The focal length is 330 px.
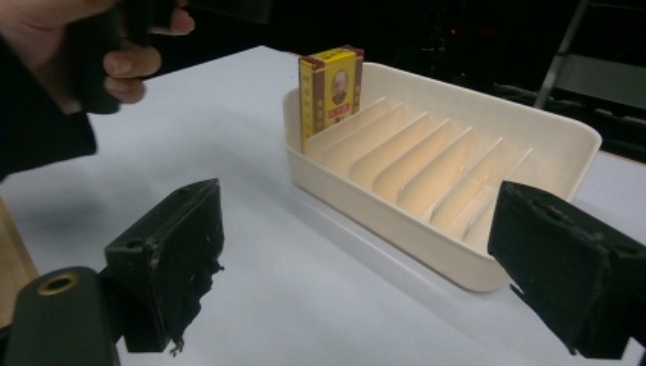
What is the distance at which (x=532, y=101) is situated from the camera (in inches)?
73.42

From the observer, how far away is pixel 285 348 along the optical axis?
0.710ft

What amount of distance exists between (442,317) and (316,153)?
17.3 cm

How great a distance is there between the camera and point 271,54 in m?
0.677

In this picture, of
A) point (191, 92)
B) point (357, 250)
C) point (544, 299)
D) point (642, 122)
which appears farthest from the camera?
point (642, 122)

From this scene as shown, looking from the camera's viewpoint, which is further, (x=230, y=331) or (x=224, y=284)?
(x=224, y=284)

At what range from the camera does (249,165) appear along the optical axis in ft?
1.232

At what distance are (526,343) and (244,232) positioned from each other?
0.228 m

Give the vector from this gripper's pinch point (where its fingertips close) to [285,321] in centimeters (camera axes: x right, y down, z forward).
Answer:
(-3.5, 9.0, 11.9)

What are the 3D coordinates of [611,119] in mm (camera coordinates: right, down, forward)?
(1533, -333, 1742)

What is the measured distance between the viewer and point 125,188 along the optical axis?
347 mm

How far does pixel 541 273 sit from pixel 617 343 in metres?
0.017

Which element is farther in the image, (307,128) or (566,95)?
(566,95)

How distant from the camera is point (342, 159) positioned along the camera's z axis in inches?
12.03

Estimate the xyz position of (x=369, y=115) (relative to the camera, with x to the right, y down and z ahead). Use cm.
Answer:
(4.9, -7.1, 34.7)

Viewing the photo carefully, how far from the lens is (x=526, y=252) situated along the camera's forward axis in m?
0.079

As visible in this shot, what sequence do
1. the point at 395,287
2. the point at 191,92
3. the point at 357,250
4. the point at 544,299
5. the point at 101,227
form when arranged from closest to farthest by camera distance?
the point at 544,299
the point at 395,287
the point at 357,250
the point at 101,227
the point at 191,92

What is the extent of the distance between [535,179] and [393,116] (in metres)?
0.142

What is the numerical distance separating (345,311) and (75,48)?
0.803 feet

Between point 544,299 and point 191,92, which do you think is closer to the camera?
point 544,299

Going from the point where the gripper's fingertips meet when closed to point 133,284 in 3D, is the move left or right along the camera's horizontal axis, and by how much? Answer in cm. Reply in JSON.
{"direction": "left", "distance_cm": 4.4}

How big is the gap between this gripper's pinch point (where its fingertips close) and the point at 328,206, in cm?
21.0

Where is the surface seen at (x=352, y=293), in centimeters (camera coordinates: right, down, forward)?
(2.3, 8.3, 24.8)

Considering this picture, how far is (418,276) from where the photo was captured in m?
0.258

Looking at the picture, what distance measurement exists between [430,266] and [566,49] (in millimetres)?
1612

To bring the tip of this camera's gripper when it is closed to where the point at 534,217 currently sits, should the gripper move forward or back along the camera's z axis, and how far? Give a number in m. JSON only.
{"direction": "back", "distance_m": 0.037}

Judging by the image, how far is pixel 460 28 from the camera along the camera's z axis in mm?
1985
